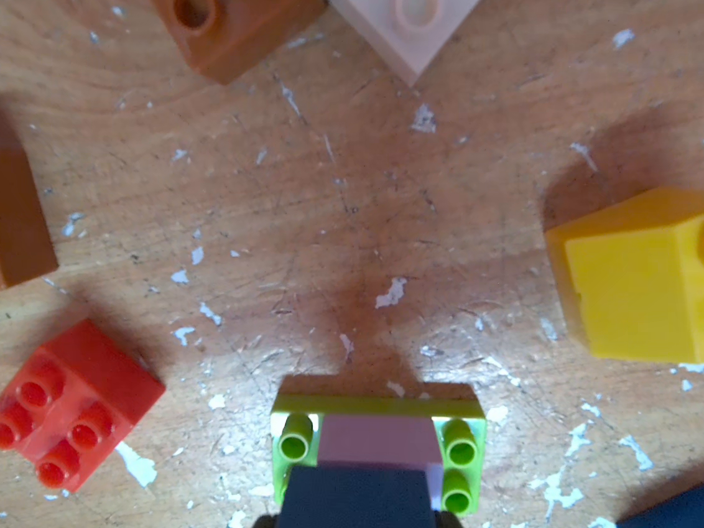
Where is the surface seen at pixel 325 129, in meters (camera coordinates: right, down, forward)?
(-0.007, -0.033, 0.113)

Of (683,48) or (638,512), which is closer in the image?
(683,48)

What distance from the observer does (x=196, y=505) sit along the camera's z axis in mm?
141

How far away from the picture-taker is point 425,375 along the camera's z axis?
4.97 inches

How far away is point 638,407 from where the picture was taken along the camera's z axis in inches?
4.93

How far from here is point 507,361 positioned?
0.407 feet

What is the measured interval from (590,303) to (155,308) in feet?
0.397

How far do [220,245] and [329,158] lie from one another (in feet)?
0.126

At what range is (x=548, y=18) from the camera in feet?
0.344

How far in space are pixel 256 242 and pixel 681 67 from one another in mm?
116

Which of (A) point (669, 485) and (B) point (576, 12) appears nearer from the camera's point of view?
(B) point (576, 12)

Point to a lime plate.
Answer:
(461,450)

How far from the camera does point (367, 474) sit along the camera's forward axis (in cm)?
8.6

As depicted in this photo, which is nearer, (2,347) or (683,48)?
(683,48)

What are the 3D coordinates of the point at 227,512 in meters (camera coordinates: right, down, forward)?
(-0.044, 0.081, 0.141)

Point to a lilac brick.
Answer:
[376,441]

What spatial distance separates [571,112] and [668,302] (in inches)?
1.94

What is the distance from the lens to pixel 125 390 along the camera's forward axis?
0.119 metres

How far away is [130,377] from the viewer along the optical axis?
0.406ft
